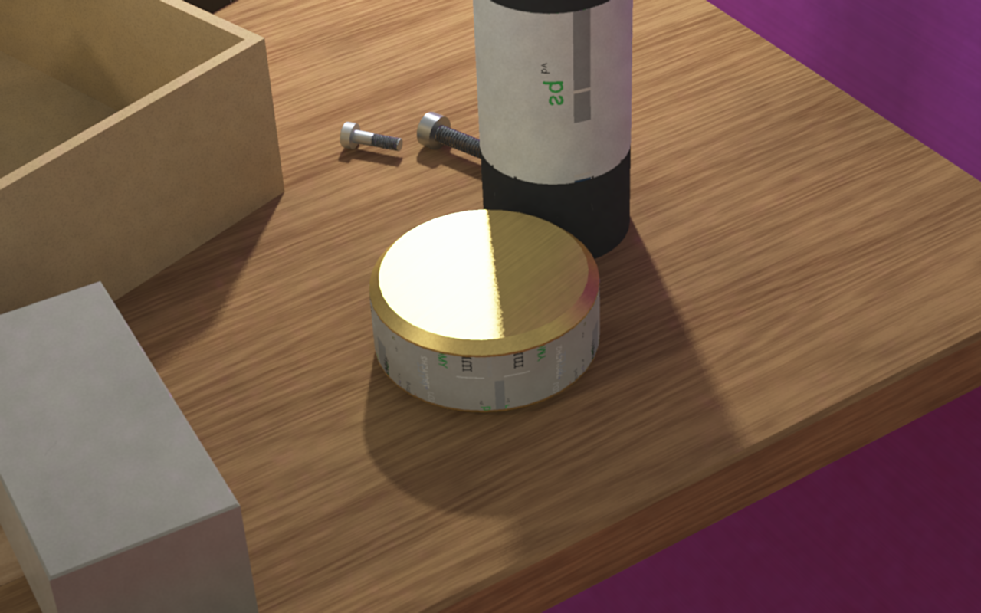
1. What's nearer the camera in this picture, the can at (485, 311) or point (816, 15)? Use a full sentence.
Of point (816, 15) and the can at (485, 311), the one nearer the lens is the can at (485, 311).
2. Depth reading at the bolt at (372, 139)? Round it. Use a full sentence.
The bolt at (372, 139) sits 32 in from the camera.
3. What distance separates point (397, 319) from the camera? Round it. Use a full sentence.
The distance from the camera to point (397, 319) comes out to 26 in.
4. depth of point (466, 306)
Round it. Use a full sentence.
From the viewpoint of this photo, point (466, 306) is 26 in away.
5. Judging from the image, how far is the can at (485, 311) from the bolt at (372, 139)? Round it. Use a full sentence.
The can at (485, 311) and the bolt at (372, 139) sit about 6 in from each other.
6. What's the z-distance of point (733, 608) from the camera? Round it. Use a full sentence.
Judging by eye, point (733, 608) is 44 in from the camera.
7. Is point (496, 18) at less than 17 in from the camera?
No
